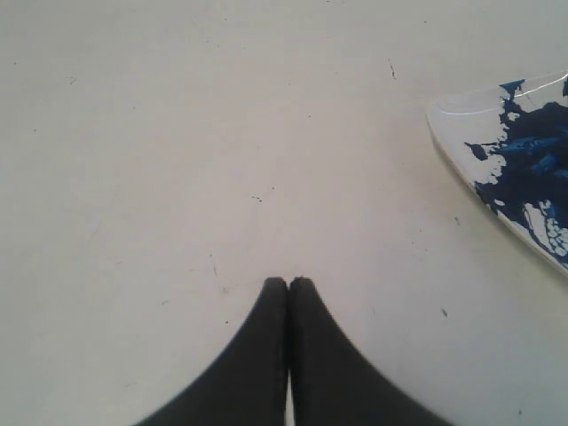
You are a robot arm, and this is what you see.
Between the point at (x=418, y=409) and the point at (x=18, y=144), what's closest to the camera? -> The point at (x=418, y=409)
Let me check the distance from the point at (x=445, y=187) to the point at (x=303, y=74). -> 18.6 cm
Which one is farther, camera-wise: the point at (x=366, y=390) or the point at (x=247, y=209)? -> The point at (x=247, y=209)
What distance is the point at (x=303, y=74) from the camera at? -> 43.5 cm
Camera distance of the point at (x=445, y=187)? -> 32.6 cm
